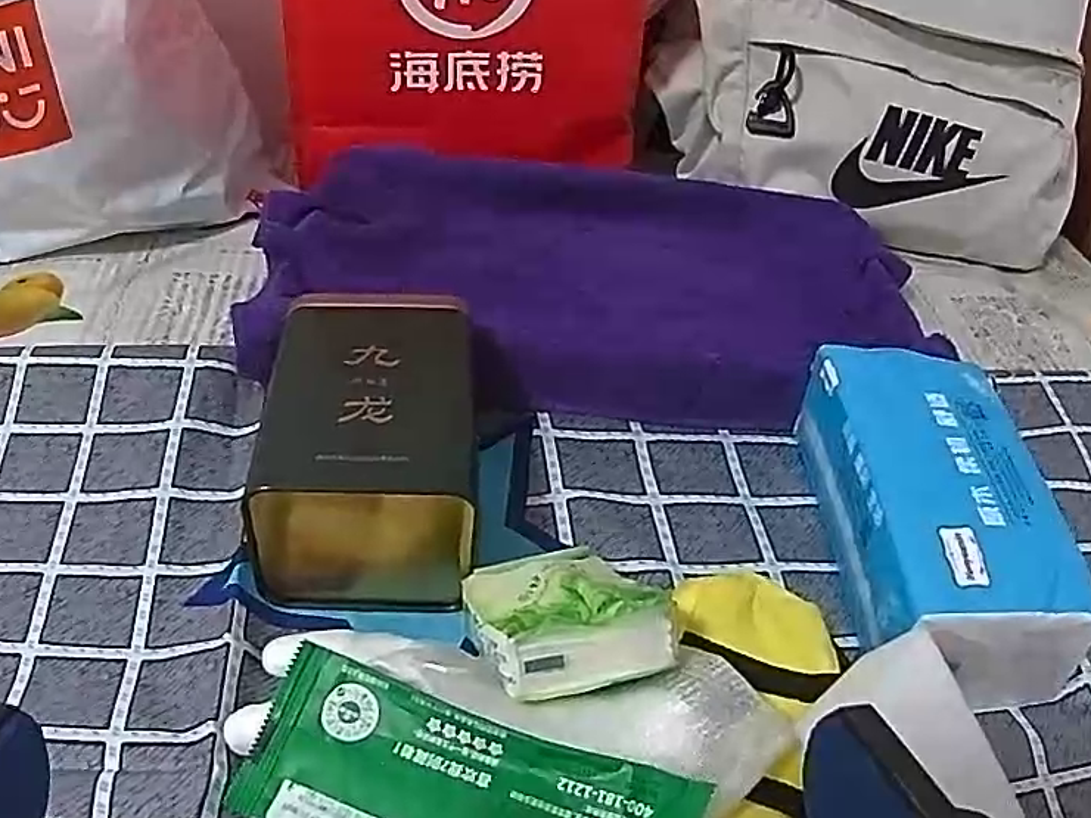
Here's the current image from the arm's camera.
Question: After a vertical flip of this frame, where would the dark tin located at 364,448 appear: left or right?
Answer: left

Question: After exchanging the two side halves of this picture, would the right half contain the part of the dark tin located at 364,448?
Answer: yes

